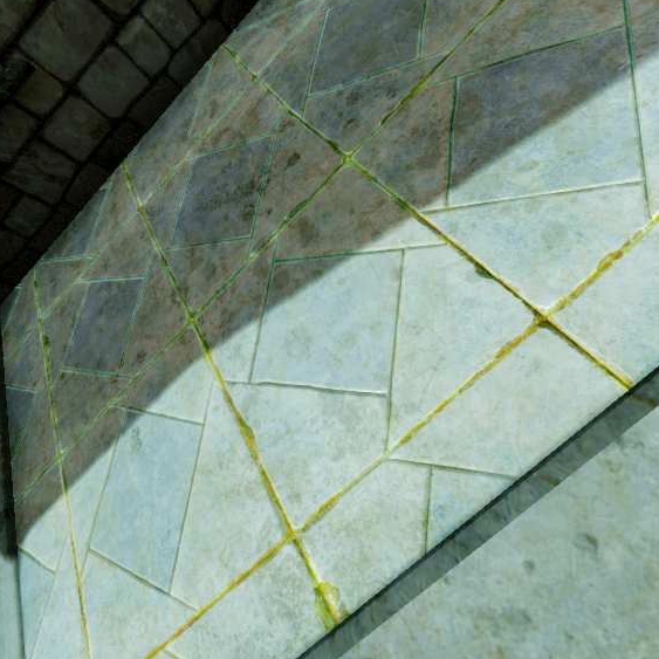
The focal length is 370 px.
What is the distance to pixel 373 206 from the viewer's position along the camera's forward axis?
168 centimetres

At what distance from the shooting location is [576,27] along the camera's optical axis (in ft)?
4.75

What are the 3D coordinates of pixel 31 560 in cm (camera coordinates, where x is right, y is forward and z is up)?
(-161, 211, -125)

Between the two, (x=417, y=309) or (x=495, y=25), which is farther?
(x=495, y=25)

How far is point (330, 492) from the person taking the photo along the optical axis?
4.55 ft

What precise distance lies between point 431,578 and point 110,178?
136 inches

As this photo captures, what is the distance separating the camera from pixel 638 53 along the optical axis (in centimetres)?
130

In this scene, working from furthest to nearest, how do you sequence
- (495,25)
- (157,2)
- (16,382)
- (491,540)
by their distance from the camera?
(16,382) → (157,2) → (495,25) → (491,540)

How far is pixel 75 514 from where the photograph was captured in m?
2.05

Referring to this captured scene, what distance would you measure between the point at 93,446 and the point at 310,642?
158cm

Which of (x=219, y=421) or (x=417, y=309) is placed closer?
(x=417, y=309)

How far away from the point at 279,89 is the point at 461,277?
5.87ft

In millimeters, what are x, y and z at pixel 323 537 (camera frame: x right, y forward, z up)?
(-18, 1349, -742)

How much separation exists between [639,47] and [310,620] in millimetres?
2333

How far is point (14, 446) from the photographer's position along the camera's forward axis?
8.35 ft

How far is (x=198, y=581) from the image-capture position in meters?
1.55

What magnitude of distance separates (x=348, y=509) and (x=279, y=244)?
4.12 feet

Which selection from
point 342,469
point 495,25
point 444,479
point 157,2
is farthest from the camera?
point 157,2

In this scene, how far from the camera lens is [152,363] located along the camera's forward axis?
2109 millimetres

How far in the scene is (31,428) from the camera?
2.51 m

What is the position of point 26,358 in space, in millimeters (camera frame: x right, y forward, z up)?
(-2218, 2837, -213)

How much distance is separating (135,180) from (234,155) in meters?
1.02
